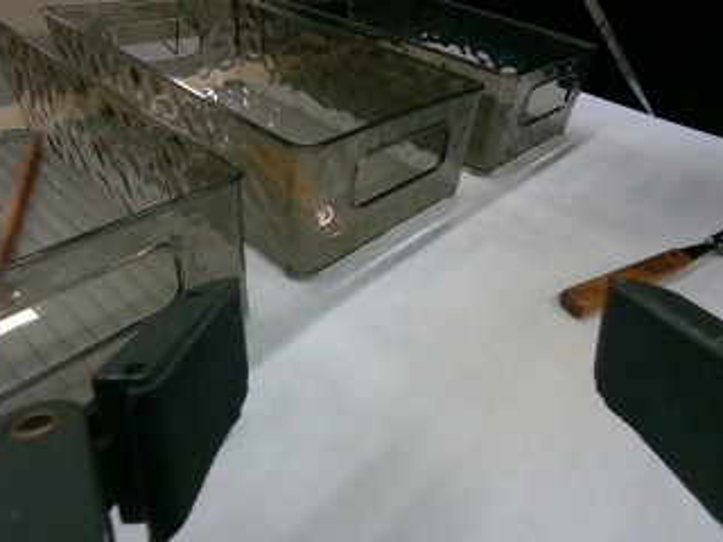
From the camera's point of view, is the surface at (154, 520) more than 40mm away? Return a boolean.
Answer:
true
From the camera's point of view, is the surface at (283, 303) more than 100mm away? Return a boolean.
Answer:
true
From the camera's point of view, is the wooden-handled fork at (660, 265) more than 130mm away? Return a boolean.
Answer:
true
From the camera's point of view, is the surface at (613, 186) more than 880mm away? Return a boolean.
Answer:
false
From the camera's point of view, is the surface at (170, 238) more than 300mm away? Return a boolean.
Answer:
false
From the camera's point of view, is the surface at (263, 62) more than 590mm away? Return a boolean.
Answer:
false
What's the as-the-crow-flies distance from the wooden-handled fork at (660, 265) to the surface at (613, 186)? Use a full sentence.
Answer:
Taking depth into account, the wooden-handled fork at (660, 265) and the surface at (613, 186) are 118mm apart.
